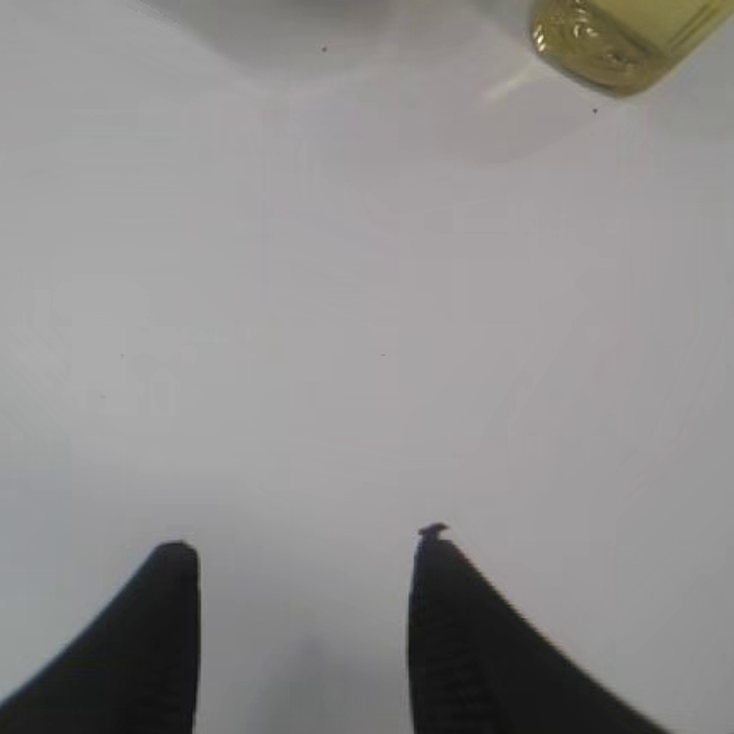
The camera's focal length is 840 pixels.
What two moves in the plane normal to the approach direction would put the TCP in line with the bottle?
right 13 cm, up 8 cm
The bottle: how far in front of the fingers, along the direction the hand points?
~26 cm
